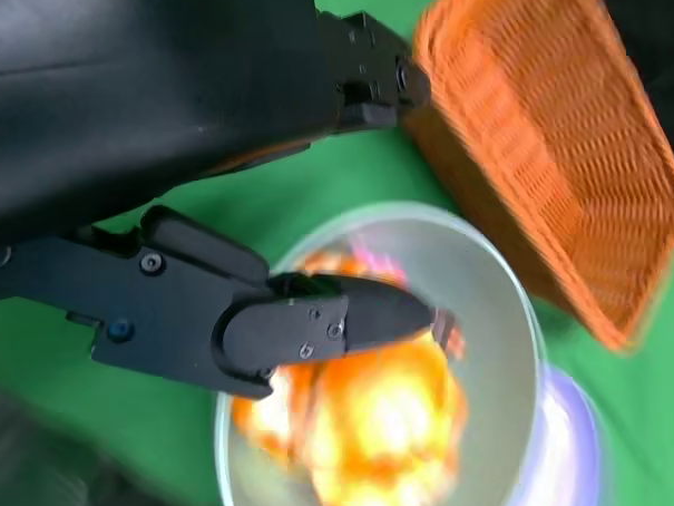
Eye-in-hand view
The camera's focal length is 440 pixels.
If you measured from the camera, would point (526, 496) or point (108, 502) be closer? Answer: Point (108, 502)
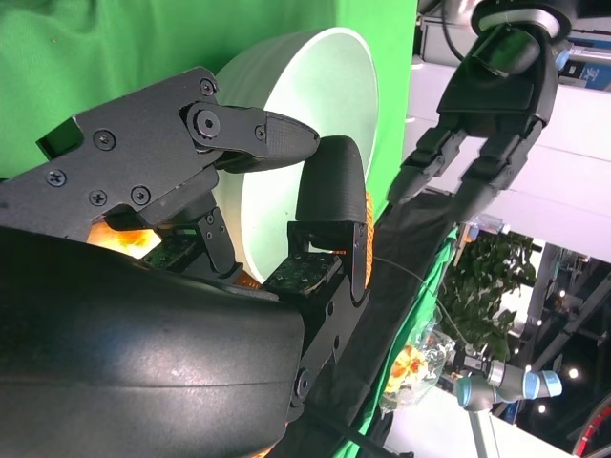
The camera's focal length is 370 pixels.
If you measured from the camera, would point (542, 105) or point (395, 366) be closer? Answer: Point (542, 105)
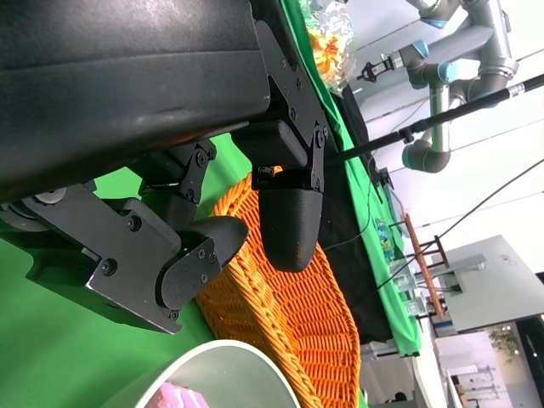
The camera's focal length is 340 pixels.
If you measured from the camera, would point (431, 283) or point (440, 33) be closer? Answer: Point (431, 283)
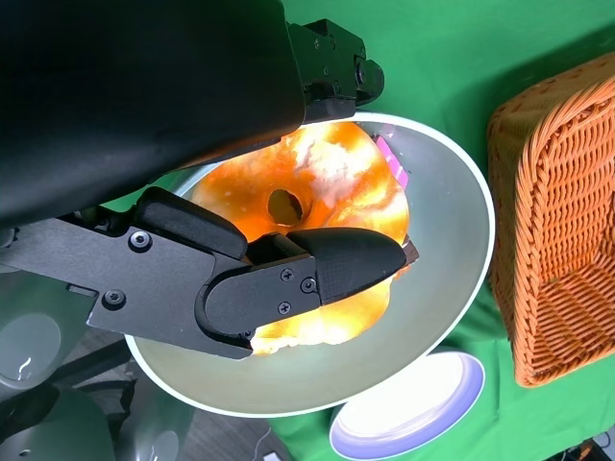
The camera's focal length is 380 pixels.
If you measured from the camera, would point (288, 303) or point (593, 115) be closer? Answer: Point (288, 303)
